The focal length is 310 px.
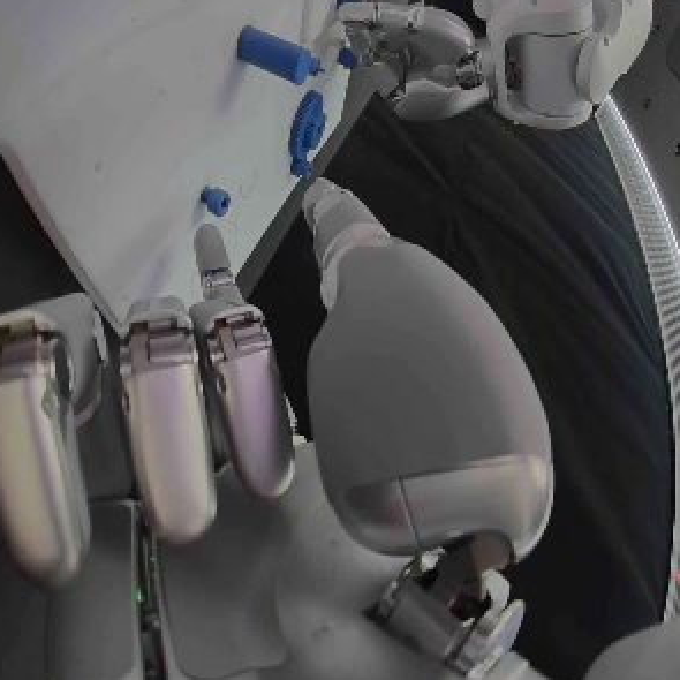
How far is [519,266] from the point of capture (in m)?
0.95

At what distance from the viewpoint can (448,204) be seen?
0.95m

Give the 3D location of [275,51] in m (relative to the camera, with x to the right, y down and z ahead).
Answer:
(-0.029, -0.109, 0.119)

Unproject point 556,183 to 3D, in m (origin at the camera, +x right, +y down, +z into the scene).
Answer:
(1.123, -0.576, 1.294)

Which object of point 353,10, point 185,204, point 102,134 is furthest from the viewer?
point 353,10

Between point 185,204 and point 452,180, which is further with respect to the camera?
point 452,180

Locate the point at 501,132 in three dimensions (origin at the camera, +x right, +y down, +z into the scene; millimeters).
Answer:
(835, -787, 1304)

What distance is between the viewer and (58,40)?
4.5 cm

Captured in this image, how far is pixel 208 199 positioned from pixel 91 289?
75 mm

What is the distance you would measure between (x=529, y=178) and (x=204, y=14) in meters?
1.53

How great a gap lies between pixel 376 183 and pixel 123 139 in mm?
871

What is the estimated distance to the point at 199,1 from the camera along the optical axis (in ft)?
0.28

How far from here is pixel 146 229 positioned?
0.12 m

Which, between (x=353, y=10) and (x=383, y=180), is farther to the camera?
(x=383, y=180)

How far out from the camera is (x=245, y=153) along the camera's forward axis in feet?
0.63

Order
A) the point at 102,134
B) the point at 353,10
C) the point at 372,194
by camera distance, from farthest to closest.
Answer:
the point at 372,194, the point at 353,10, the point at 102,134

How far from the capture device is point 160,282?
155 millimetres

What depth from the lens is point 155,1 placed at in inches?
2.67

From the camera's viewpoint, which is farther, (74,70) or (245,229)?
(245,229)

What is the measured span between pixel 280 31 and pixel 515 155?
4.912 ft

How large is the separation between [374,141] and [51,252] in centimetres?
101.3

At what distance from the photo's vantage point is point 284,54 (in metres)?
0.12

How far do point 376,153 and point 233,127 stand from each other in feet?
2.86
